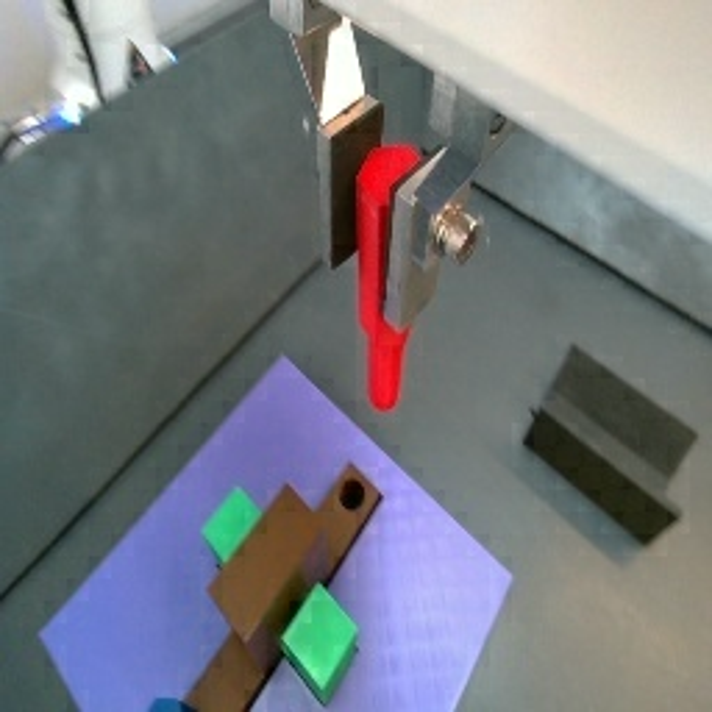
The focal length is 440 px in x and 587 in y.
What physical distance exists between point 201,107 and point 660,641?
538 mm

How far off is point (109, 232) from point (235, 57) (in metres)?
0.191

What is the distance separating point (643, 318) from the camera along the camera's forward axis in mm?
495

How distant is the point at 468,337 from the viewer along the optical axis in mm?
478

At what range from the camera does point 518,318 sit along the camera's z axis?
492 mm

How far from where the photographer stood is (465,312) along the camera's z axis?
1.621ft

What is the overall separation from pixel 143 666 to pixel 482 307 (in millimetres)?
410

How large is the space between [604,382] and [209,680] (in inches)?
15.25

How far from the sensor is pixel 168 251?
41.8 centimetres

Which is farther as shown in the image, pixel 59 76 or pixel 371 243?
pixel 59 76

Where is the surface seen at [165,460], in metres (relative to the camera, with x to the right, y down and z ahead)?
(-0.170, 0.071, 0.405)

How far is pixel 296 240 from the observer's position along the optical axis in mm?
499

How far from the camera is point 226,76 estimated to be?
0.448 metres

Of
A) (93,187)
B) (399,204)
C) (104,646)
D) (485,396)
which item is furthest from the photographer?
(485,396)

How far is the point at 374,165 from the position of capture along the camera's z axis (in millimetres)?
132

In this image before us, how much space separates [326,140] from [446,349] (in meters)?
0.368

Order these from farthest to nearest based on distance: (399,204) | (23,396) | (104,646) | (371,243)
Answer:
(23,396) → (104,646) → (371,243) → (399,204)

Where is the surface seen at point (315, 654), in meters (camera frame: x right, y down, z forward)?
(-0.017, 0.120, 0.234)

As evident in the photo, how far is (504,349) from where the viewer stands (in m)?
0.471

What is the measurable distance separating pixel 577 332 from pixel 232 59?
43.4 cm

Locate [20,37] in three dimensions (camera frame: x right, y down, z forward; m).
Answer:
(-0.501, -0.370, 0.663)

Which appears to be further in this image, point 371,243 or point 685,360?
point 685,360

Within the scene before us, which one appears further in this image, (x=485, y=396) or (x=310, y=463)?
(x=485, y=396)
